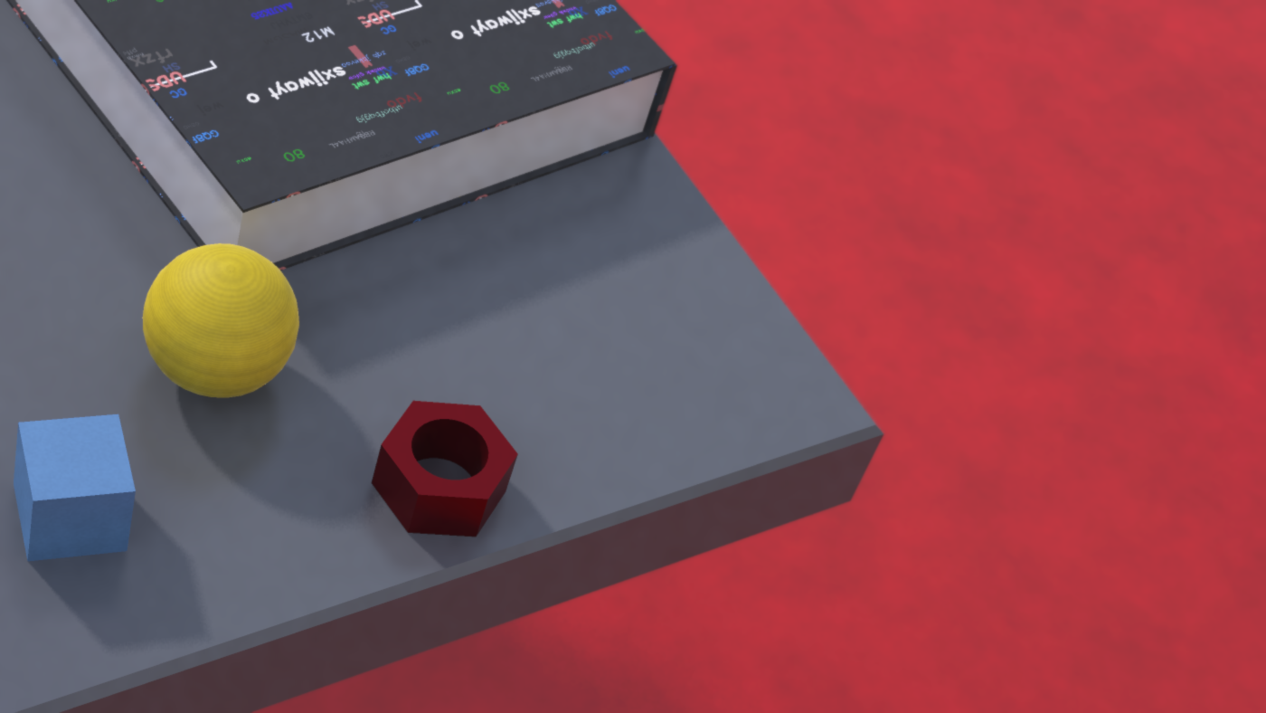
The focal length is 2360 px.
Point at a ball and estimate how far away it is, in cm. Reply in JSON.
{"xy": [221, 320], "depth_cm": 49.1}
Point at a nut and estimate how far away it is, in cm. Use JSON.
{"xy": [456, 444], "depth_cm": 51.4}
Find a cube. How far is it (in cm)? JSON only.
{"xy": [73, 487], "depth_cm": 46.5}
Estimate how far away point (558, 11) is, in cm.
58.9
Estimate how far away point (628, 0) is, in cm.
171.8
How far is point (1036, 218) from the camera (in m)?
1.666
